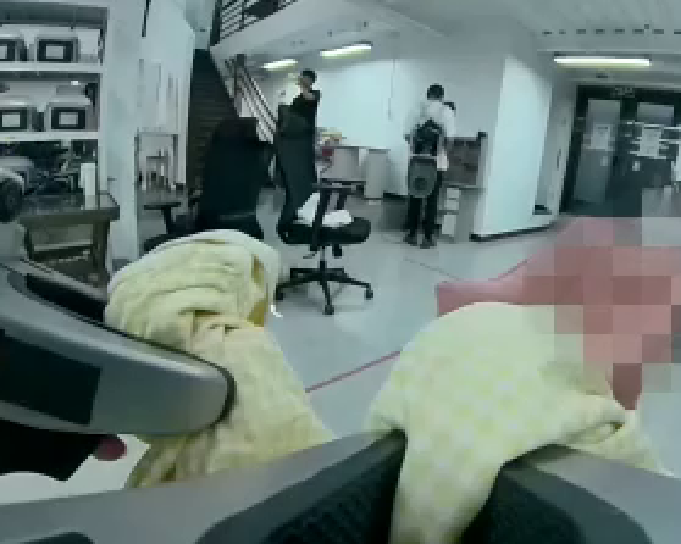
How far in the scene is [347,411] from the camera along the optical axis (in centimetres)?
149.5

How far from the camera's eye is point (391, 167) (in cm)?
531.1

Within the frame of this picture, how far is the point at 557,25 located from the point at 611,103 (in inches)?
63.38

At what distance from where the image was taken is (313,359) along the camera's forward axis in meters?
1.853

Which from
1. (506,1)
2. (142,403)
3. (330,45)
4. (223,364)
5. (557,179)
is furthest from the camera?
(330,45)

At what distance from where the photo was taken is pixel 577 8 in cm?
288.9

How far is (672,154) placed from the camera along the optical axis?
140.53 inches

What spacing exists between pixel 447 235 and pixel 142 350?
441.0cm

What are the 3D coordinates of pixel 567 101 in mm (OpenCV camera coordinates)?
(3432, -2702, 4656)

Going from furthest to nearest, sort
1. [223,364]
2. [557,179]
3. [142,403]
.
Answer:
[557,179]
[223,364]
[142,403]

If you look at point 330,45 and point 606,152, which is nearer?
point 606,152

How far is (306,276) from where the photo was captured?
2.618 m

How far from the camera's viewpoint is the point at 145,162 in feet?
16.064

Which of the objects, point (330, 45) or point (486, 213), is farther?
point (330, 45)

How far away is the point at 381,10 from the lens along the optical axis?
3.727 m

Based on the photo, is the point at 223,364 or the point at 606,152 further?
the point at 606,152

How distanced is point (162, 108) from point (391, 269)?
441.1 centimetres

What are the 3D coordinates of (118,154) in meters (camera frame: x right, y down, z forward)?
(-1.757, -0.864, 2.727)

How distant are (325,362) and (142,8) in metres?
2.979

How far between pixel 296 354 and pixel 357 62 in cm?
544.0

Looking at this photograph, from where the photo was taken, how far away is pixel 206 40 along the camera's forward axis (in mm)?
8123

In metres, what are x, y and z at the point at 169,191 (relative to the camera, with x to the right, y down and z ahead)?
(-2.359, -1.056, 4.993)

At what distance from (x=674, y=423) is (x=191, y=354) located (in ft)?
7.067
